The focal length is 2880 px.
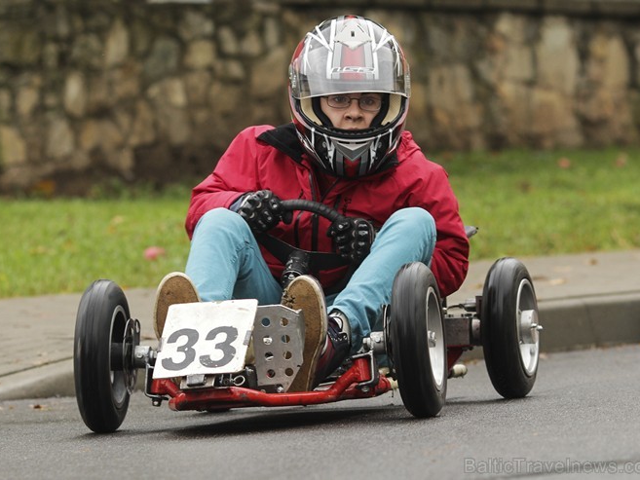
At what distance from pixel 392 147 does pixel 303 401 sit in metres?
2.07

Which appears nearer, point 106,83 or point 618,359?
point 618,359

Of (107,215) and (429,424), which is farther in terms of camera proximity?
(107,215)

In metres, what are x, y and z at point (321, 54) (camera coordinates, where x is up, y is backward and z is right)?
(0.70, -10.80, 0.01)

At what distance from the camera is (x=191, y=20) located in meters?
26.8

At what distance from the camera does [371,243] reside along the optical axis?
10.4 metres

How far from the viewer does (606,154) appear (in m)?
29.9

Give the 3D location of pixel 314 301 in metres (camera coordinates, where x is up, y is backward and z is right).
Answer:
(-0.20, -9.27, -0.02)

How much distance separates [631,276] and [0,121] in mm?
8336

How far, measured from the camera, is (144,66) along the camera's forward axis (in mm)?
26376

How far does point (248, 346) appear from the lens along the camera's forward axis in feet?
30.1

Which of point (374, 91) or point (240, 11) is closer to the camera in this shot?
point (374, 91)

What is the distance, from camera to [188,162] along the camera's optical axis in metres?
26.9

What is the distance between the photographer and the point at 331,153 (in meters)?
10.9

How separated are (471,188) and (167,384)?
53.8 ft

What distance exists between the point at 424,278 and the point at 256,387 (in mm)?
677

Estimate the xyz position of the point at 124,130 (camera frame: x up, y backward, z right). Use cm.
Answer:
(100, -2624, -179)

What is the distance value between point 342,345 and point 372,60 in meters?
1.55

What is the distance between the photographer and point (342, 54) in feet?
35.2

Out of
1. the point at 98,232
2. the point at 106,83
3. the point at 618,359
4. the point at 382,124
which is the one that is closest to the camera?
the point at 382,124

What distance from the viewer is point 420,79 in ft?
95.0

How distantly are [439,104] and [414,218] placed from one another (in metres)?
19.1

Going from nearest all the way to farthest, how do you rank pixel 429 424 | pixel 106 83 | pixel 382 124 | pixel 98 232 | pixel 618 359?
pixel 429 424, pixel 382 124, pixel 618 359, pixel 98 232, pixel 106 83
